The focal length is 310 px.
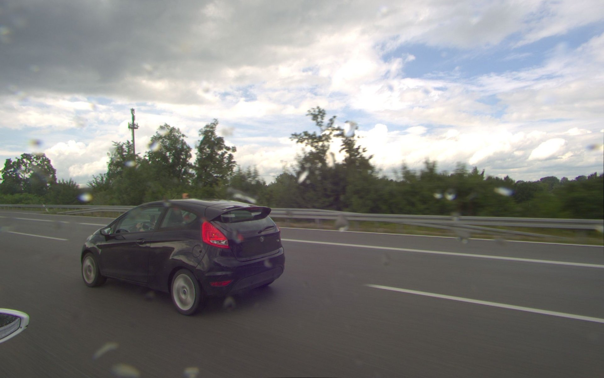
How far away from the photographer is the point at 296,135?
1186 inches

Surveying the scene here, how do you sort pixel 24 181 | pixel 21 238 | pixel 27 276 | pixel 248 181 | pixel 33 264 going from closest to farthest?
pixel 27 276 → pixel 33 264 → pixel 21 238 → pixel 248 181 → pixel 24 181

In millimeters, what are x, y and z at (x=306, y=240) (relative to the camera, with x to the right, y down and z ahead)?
(49, 505, 3544)

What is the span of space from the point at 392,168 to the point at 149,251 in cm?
1759

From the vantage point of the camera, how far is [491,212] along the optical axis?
61.9 ft

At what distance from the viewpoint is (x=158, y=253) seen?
4.21 meters

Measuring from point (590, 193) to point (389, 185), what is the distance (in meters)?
10.1

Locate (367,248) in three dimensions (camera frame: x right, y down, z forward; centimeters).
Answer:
(189, 151, 902)

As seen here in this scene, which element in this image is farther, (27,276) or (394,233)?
(394,233)

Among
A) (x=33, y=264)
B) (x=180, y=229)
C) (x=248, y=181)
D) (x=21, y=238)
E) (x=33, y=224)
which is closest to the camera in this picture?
(x=180, y=229)

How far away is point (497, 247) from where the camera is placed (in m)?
9.23

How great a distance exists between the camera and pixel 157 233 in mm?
4394

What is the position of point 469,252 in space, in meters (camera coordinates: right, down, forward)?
(4.44, 1.46, 8.18)

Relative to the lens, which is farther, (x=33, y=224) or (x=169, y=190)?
(x=169, y=190)

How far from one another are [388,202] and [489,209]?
5.70 meters

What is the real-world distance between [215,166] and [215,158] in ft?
7.29

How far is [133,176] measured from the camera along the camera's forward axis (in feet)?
112

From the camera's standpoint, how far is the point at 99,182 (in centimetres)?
4694

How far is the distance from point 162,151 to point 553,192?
4237 cm

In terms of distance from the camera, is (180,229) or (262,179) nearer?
(180,229)

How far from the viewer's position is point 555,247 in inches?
363

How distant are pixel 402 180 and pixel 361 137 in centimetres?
1174

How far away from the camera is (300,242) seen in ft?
10.9
